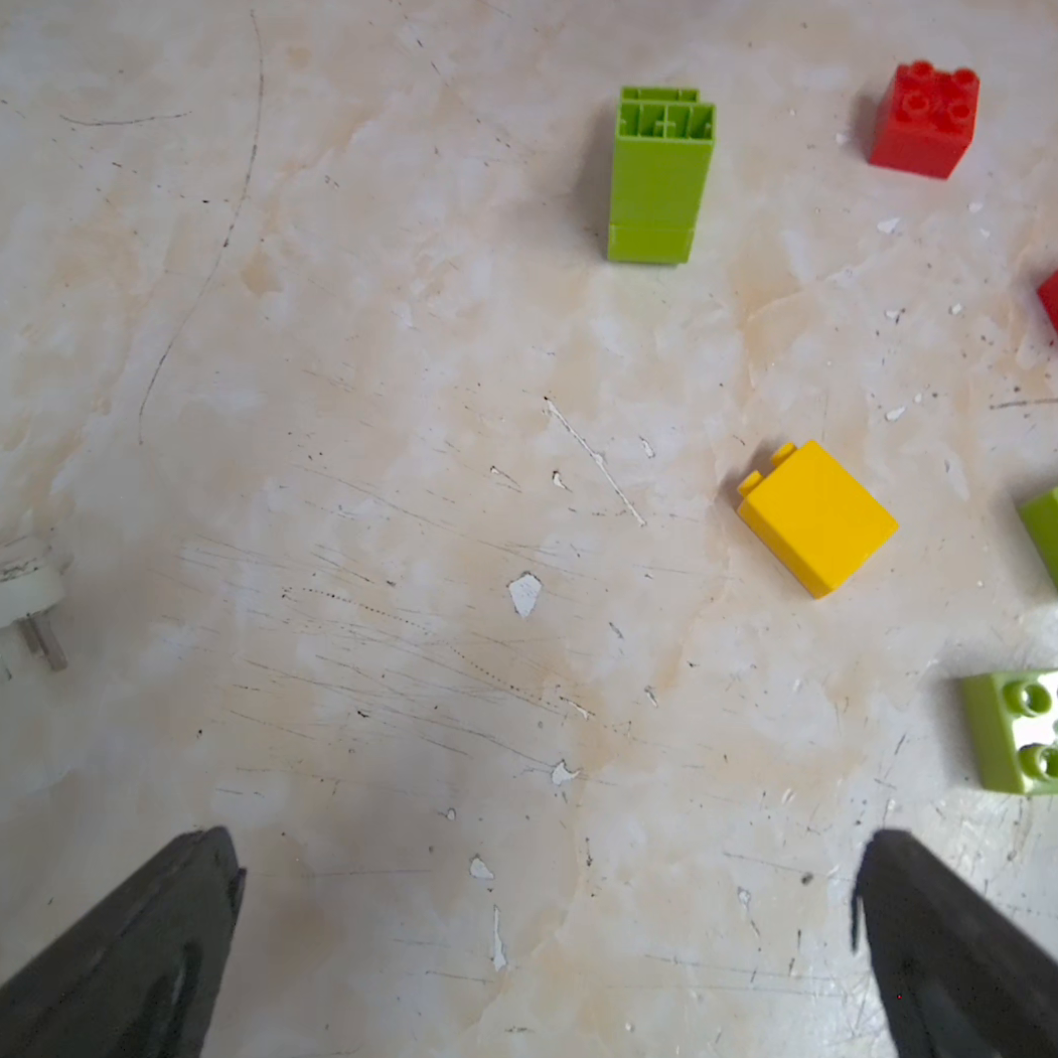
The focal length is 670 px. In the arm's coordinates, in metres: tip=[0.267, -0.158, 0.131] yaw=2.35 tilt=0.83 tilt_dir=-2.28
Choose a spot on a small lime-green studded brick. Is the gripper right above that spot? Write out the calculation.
Small lime-green studded brick: pixel (1045, 731)
Going straight down, the gripper lands at: (567, 811)
Gap right in the picture: about 0.136 m
Gap up in the picture: about 0.021 m
Picture right, in the arm's axes = (cos(yaw), sin(yaw)) = (cos(2.35), sin(2.35)) = (-0.703, 0.711)
Picture up, in the arm's axes = (-sin(yaw), cos(yaw)) = (-0.711, -0.703)
Move = gap right * picture right + gap up * picture up = 0.136 * (-0.703, 0.711) + 0.021 * (-0.711, -0.703) = (-0.111, 0.082) m
Goal = tip + move = (0.267, -0.158) + (-0.111, 0.082) = (0.156, -0.076) m
Length of the move = sqrt((-0.111)^2 + 0.082^2) = 0.138 m
Lined up (within 0.02 m)? 0.138 >= 0.02, so no
